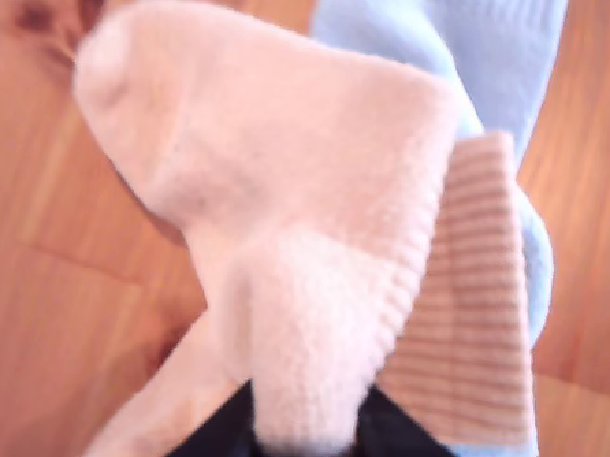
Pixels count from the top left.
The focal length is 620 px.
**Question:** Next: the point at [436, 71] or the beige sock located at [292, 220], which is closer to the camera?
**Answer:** Should be the beige sock located at [292, 220].

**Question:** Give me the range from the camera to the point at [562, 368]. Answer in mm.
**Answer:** 171 millimetres or so.

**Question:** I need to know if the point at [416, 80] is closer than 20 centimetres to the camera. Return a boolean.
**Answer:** true

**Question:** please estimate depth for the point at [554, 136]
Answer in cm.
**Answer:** 18.2 centimetres, roughly.

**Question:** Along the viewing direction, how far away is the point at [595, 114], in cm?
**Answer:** Approximately 18.2 centimetres.

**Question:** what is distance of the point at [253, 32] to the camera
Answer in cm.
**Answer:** 15.7 centimetres from the camera.

